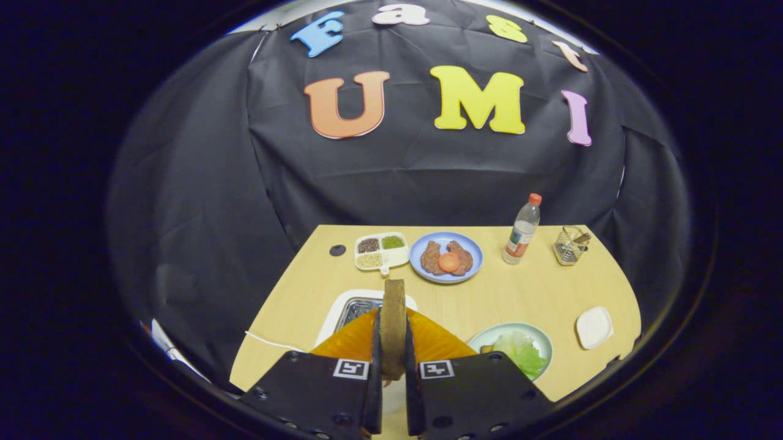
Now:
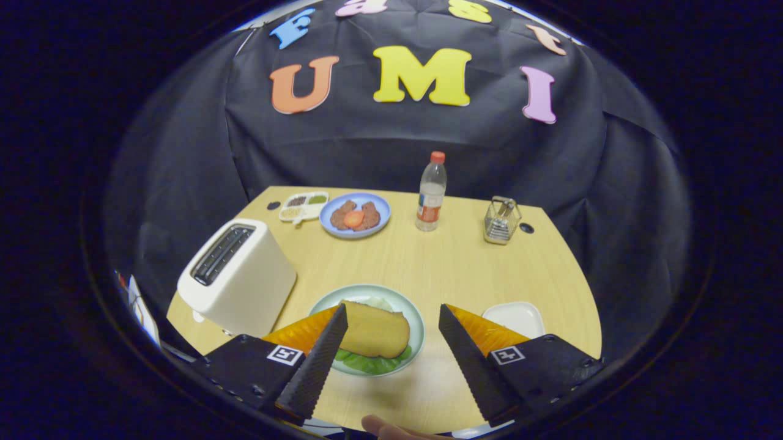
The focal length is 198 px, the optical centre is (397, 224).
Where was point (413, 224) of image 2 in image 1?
[501, 259]
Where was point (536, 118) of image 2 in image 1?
[577, 142]
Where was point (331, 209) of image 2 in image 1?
[418, 254]
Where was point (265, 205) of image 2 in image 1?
[325, 249]
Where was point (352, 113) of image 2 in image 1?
[411, 140]
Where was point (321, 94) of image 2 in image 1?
[374, 117]
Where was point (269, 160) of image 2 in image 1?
[312, 193]
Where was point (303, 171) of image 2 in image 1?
[357, 206]
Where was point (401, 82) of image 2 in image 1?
[462, 107]
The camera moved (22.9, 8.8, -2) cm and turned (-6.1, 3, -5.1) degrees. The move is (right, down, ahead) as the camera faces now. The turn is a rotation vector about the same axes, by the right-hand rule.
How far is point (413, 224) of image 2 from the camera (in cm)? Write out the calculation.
In image 1: (501, 259)
Lens distortion: too large to triangulate
Depth by eye ≈ 57.5 cm
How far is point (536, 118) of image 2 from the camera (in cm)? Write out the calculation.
In image 1: (577, 142)
Lens distortion: too large to triangulate
Depth by eye ≈ 52.0 cm
